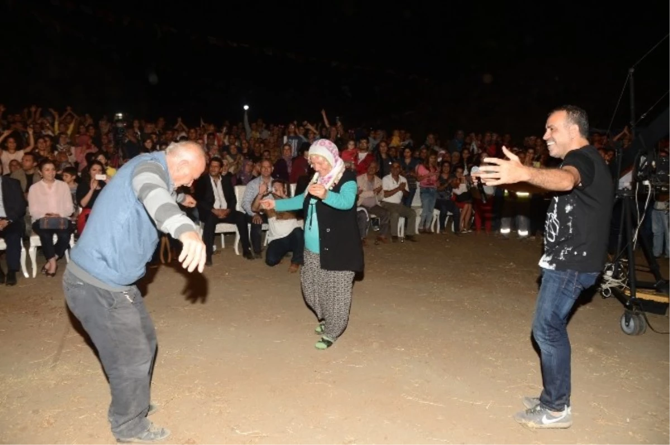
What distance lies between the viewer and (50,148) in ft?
30.3

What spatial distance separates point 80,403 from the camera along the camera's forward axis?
3633mm

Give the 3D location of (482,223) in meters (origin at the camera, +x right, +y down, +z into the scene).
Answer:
(3.49, 0.01, 11.50)

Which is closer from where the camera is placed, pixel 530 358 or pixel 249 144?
pixel 530 358

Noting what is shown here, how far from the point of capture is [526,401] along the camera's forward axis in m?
3.73

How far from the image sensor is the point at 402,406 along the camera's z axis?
3703mm

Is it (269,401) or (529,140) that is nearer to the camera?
(269,401)

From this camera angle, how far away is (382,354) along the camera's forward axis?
4617 mm

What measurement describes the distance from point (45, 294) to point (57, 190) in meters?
1.80

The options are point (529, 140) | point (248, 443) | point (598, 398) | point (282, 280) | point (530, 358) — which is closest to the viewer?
point (248, 443)

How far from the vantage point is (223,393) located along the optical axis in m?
3.83

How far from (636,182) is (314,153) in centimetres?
332

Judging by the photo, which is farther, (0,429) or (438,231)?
(438,231)

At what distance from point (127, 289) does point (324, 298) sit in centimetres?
206

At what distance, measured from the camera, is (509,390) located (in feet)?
13.0

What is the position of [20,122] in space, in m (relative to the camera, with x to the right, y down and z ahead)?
(-6.88, -2.19, 10.60)

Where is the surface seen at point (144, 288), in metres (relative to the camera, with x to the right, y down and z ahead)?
(-2.51, 0.87, 6.40)

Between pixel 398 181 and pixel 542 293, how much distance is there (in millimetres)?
7242

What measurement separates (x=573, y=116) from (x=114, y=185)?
9.55 ft

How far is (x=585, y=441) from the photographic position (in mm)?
3311

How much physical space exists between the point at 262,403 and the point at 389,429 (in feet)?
3.22

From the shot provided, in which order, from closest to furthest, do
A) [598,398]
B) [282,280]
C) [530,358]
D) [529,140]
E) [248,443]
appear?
1. [248,443]
2. [598,398]
3. [530,358]
4. [282,280]
5. [529,140]

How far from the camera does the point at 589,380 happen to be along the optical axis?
4.20m
